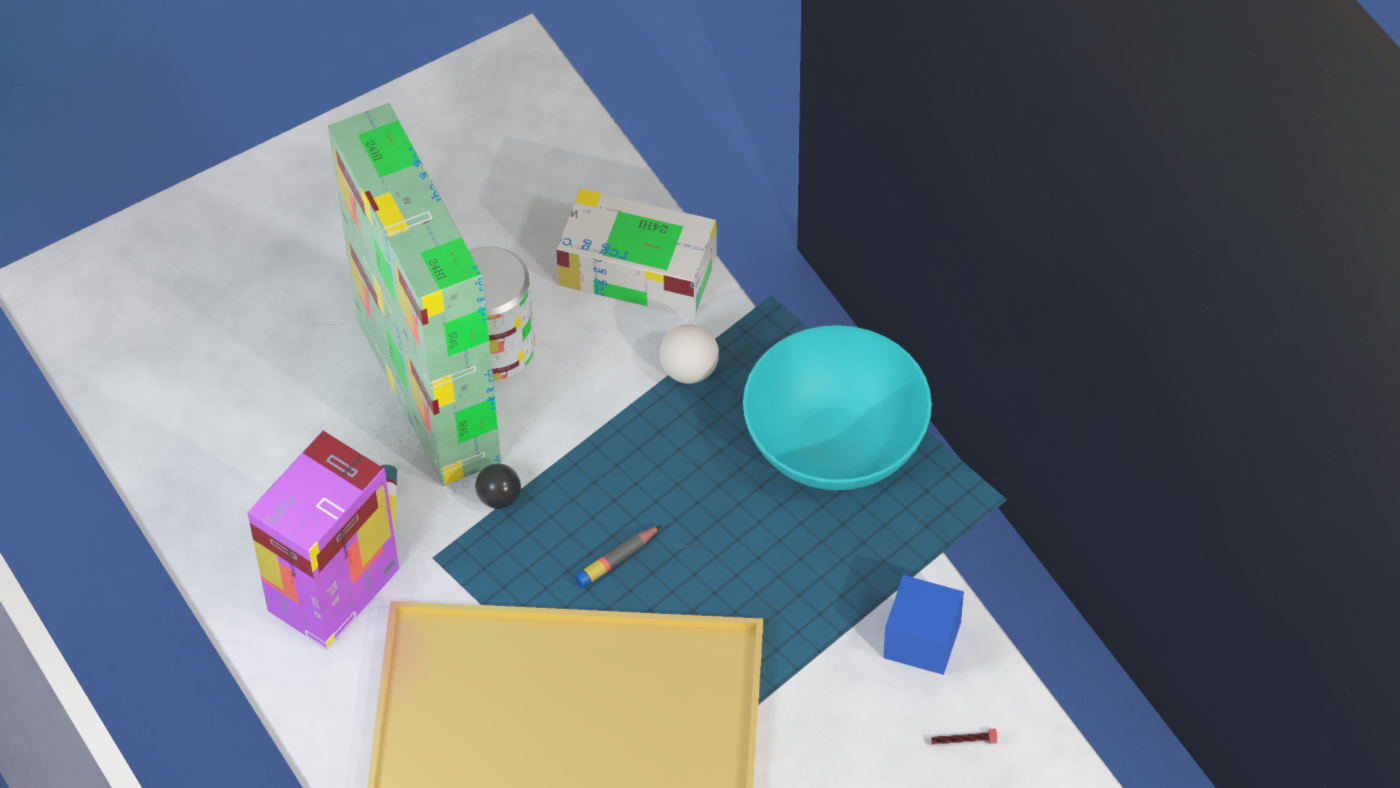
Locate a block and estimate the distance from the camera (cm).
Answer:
(923, 624), 323.9 cm

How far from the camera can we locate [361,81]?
443.0 centimetres

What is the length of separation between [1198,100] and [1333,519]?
406 mm

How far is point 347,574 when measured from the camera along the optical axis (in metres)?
3.25

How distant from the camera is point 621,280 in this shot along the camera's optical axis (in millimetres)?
3463

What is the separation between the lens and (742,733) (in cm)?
324.1

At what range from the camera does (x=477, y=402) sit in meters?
3.30

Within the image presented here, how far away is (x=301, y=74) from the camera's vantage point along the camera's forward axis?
4437mm

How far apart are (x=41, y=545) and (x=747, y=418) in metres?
1.06

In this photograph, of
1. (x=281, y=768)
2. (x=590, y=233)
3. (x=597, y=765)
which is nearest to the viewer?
(x=597, y=765)

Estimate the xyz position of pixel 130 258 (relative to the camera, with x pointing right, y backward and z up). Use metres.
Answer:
(-0.519, -3.522, 0.123)

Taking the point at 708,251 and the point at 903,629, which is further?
the point at 708,251

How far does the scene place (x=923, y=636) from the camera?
10.605ft

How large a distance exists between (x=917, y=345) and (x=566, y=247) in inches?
28.93

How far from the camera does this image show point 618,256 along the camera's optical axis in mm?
3446

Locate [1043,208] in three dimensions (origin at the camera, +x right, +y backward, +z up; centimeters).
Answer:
(32.2, -362.3, 17.4)

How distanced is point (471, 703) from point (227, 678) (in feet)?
2.62

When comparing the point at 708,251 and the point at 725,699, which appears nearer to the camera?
the point at 725,699

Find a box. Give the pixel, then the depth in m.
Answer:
(324, 539), 3.171 m
